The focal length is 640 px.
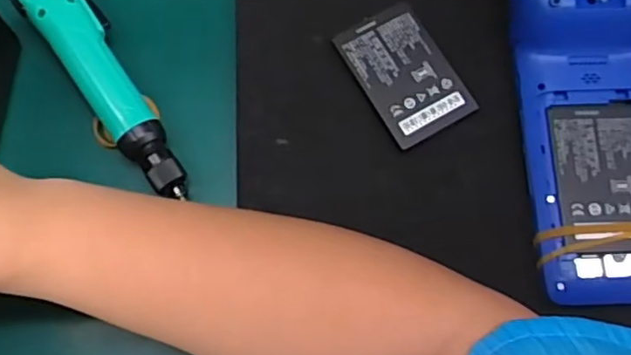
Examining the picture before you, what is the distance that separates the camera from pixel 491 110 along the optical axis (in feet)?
1.345

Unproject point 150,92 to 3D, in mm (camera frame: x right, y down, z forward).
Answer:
(-109, -56, 425)

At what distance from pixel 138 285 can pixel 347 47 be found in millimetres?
204

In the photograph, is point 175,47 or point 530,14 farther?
point 175,47

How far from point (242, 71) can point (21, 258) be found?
18.8cm

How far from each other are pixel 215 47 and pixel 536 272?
248 millimetres

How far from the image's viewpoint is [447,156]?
0.399m

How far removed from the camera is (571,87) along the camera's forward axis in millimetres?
389

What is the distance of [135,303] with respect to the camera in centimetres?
30.1

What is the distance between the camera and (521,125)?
39.8 centimetres

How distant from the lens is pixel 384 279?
29.6cm

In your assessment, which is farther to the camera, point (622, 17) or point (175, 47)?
point (175, 47)

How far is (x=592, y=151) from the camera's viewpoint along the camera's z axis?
0.381 m

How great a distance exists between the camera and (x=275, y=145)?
1.332 feet

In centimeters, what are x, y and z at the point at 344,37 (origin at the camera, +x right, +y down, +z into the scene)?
(1.9, -9.2, 41.5)

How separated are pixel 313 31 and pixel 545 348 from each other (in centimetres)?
24.8

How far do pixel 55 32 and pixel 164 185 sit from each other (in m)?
0.117

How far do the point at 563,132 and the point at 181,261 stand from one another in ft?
0.776

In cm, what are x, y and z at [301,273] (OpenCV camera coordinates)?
(-0.6, 4.4, 29.4)

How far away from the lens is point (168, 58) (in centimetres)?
43.1
